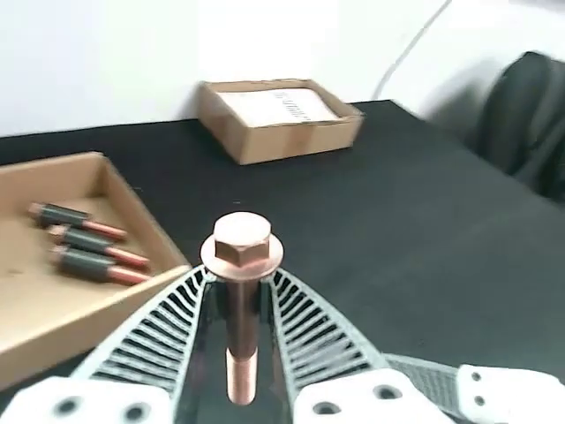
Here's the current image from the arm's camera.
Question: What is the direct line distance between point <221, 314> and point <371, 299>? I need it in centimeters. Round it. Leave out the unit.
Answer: 33

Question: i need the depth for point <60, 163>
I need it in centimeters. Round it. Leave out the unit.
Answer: 37

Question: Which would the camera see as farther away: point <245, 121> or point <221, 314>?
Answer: point <245, 121>

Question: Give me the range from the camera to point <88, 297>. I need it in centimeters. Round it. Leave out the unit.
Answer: 32

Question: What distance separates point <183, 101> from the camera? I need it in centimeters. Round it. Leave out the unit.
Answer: 56

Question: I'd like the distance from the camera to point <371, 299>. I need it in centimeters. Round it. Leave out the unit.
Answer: 42

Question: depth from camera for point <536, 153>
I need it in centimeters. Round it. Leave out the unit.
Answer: 89

